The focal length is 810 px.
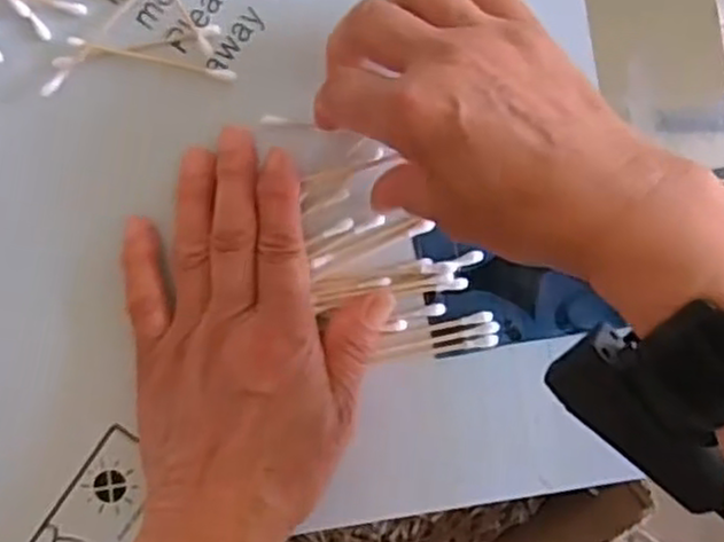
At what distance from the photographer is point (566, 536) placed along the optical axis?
25.85 inches

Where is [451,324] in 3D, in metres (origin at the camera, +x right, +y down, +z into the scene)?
(0.040, 0.023, 0.347)

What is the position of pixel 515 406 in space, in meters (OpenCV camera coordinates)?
(0.068, 0.058, 0.352)

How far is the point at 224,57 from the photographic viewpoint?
35.2 centimetres

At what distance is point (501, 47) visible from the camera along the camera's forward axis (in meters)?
0.28

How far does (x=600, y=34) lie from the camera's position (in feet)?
1.12

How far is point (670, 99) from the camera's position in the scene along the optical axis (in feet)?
1.10

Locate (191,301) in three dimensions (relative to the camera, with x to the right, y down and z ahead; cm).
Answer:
(-6.8, 1.2, 33.7)

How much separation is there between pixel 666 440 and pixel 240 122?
0.21m

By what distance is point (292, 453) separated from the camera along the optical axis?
0.32m

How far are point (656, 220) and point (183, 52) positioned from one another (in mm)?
217

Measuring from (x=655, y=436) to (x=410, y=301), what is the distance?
0.12 metres

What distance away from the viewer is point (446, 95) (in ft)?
0.87

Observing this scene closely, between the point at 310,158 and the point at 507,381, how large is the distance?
5.10 inches

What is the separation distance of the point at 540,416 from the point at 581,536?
33.7cm

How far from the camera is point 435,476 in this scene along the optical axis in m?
0.35

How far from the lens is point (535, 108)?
0.873 ft

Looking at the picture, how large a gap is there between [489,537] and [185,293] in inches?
19.97
